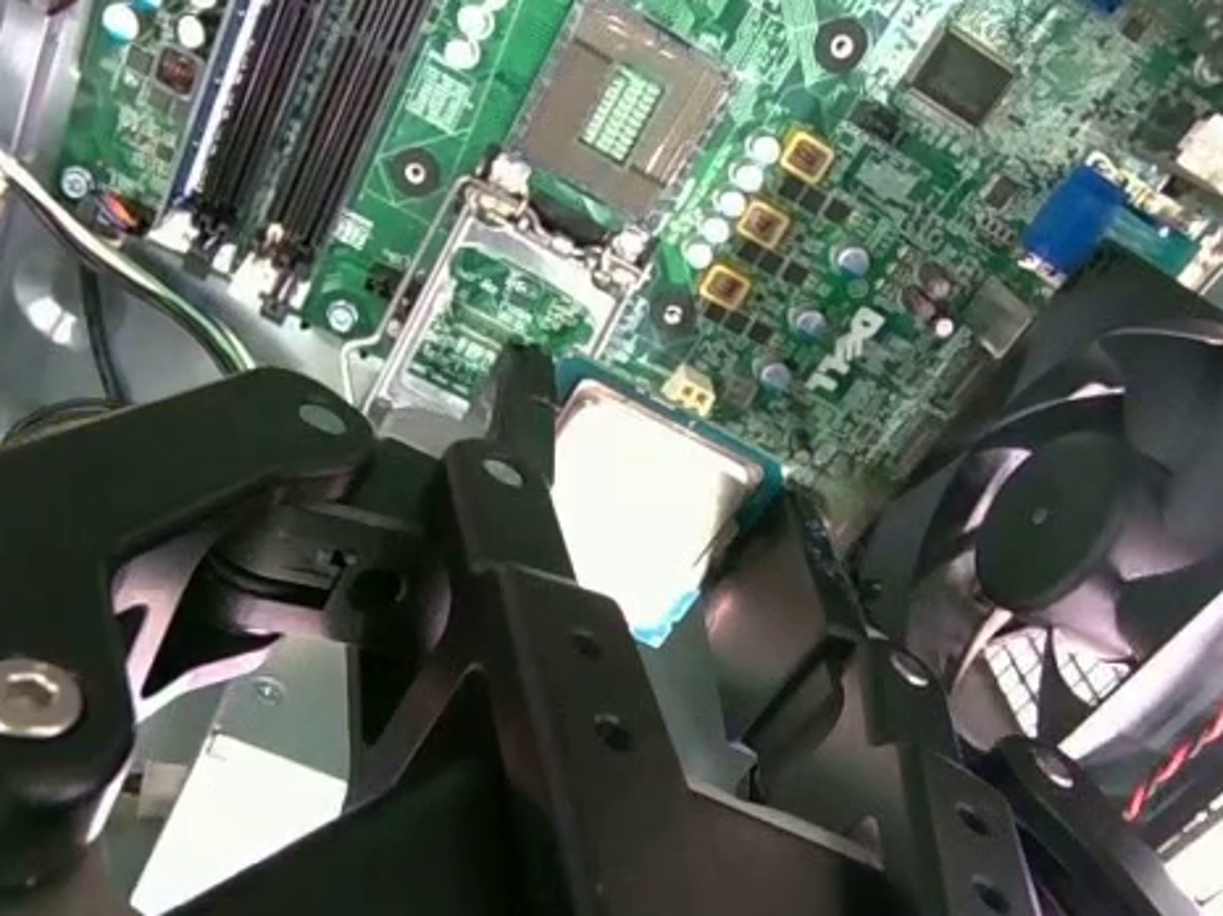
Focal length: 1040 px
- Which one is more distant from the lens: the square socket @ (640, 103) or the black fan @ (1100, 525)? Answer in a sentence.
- Of the square socket @ (640, 103) and the black fan @ (1100, 525), the one farther from the camera is the square socket.
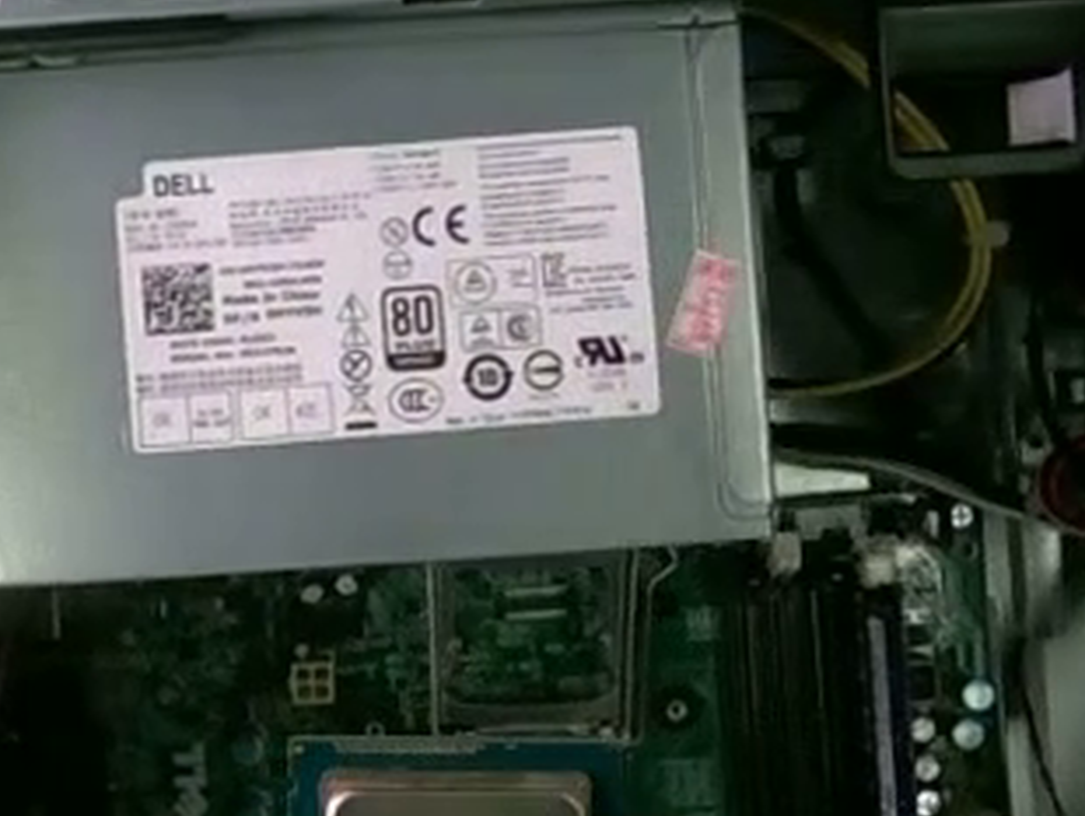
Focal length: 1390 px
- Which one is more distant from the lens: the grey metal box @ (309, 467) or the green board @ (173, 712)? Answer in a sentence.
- Of the grey metal box @ (309, 467) and the green board @ (173, 712), the one farther from the camera is the green board.
